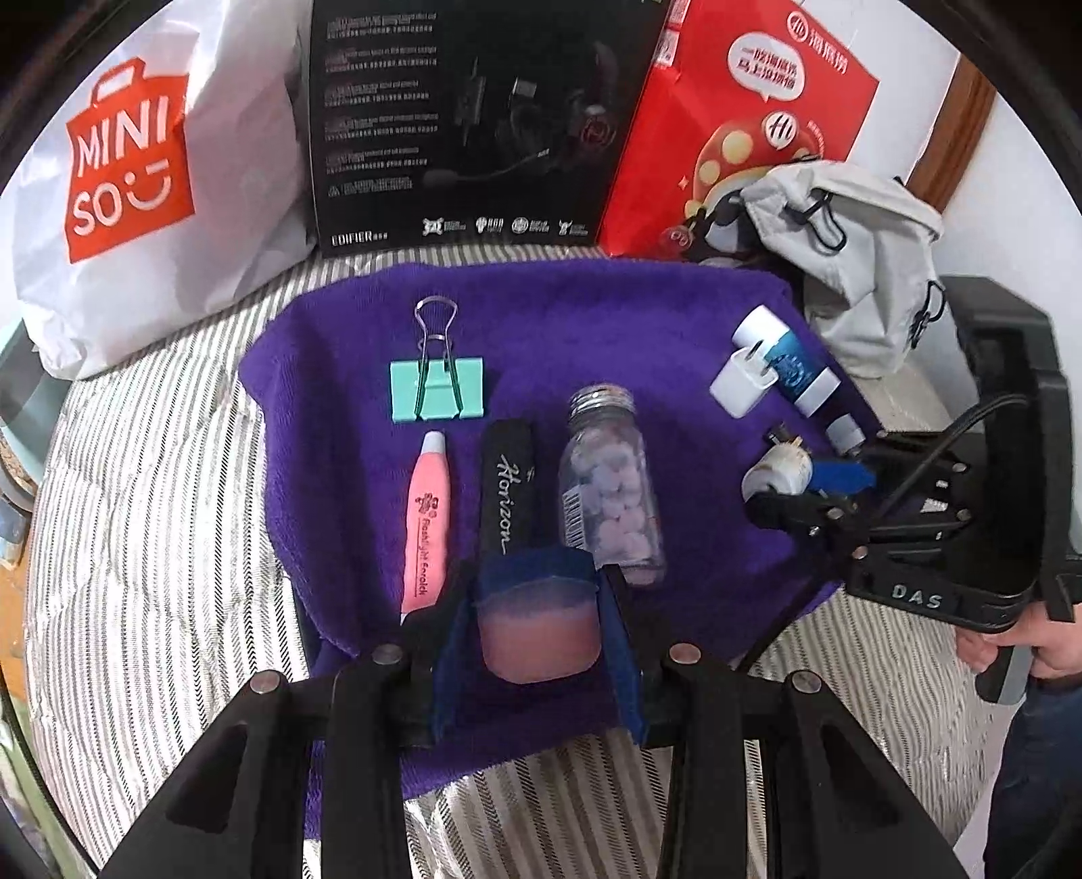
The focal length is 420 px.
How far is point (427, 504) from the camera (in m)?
0.152
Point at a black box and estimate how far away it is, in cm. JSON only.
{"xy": [460, 120], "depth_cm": 18.5}
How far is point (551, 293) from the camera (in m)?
0.220
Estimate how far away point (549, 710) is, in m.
0.132
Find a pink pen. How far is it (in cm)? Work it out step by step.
Pixel: (430, 486)
Edges: (406, 524), (448, 527)
Size in the image = √((448 - 406)² + (527 - 524)²) = 42 px
True size ≈ 1.6 cm
Distance = focal length × true size / size in the image = 420 × 1.6 / 42 = 16.0 cm
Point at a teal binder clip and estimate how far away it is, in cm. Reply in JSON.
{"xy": [445, 389], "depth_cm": 18.0}
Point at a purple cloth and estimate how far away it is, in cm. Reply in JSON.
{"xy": [550, 328], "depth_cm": 22.7}
